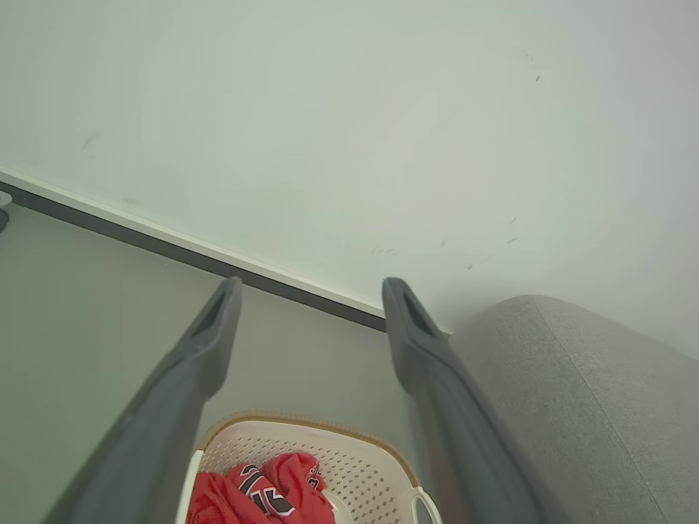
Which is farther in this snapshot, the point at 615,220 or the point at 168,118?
the point at 615,220

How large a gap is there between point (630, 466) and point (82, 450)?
682 millimetres

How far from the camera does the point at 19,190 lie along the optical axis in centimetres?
57.3

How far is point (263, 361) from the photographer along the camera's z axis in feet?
2.11

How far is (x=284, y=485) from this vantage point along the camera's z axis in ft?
1.41

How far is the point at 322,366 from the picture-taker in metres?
0.71

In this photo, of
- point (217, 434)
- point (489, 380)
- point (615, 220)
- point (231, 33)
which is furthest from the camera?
point (615, 220)

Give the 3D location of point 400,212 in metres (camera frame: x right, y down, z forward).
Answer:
(0.098, -0.095, 0.689)

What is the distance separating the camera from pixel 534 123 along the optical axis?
2.011 ft

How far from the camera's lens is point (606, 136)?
25.10 inches

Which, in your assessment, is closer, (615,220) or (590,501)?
(590,501)

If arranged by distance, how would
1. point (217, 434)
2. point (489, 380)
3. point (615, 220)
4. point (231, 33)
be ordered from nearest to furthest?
point (217, 434) → point (231, 33) → point (489, 380) → point (615, 220)

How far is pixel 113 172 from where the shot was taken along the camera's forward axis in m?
0.59

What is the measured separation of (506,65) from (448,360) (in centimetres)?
61.4

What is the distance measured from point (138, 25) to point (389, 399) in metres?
0.79

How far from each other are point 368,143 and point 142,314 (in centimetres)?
49.6

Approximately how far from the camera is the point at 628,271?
0.83 meters

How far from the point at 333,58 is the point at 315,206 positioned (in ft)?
0.80

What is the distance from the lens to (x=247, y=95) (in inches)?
21.40

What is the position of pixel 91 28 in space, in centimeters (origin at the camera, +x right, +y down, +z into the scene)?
(-37.2, -34.2, 46.4)

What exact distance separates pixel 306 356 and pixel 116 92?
0.57m

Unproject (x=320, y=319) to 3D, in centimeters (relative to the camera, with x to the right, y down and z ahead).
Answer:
(-6.7, 13.5, 80.5)

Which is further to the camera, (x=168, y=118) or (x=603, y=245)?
(x=603, y=245)
